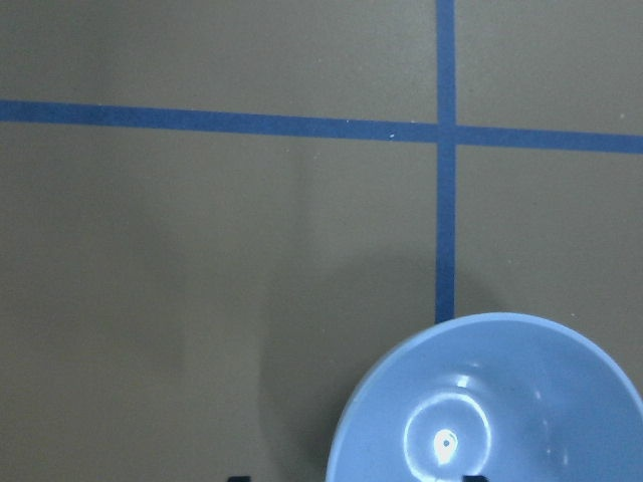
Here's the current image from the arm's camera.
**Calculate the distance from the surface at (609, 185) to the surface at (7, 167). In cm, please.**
30.4 cm.

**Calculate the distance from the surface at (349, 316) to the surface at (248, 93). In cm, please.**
12.2 cm.

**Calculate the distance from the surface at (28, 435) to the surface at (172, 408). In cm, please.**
6.4 cm.

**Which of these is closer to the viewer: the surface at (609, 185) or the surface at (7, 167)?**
The surface at (7, 167).

